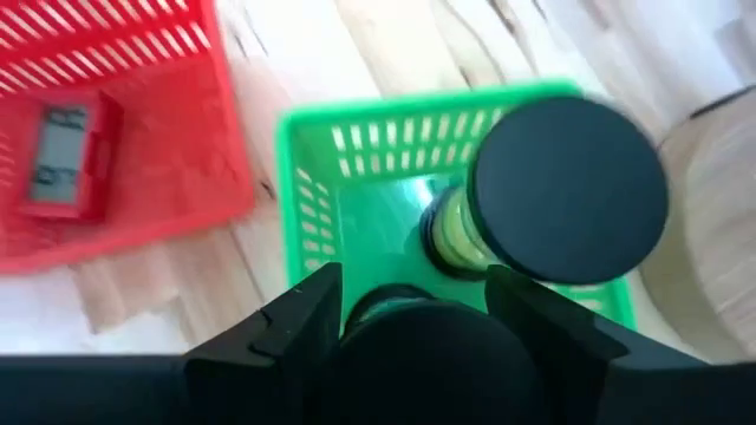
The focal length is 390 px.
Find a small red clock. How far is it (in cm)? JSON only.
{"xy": [72, 143], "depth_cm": 17.9}
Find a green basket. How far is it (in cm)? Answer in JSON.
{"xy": [373, 155], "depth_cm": 16.5}
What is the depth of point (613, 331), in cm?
6.8
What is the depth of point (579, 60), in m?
0.205
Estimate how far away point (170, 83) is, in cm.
19.8
